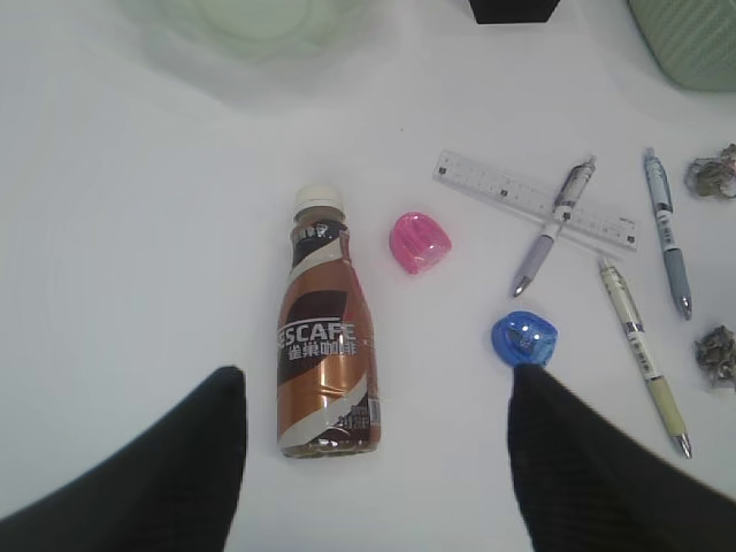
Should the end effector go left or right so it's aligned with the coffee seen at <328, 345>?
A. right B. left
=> B
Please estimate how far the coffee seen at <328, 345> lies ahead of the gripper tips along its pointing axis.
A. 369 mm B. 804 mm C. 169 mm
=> C
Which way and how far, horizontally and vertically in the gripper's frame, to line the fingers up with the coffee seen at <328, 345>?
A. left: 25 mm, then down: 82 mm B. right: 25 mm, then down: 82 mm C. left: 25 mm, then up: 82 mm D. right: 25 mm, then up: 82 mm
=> A
